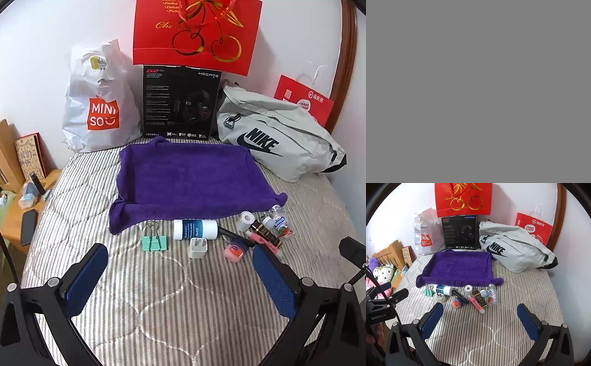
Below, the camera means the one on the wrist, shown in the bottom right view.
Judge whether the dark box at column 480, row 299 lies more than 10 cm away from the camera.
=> yep
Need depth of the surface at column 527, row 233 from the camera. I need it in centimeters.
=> 31.2 cm or so.
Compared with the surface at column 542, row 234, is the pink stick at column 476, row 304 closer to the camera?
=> yep
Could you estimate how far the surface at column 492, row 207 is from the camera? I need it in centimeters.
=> The surface at column 492, row 207 sits about 39.8 cm away.
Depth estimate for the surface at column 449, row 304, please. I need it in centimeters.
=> I'd say 30.1 cm.
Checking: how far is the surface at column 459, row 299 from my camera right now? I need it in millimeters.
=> It's 295 mm away.
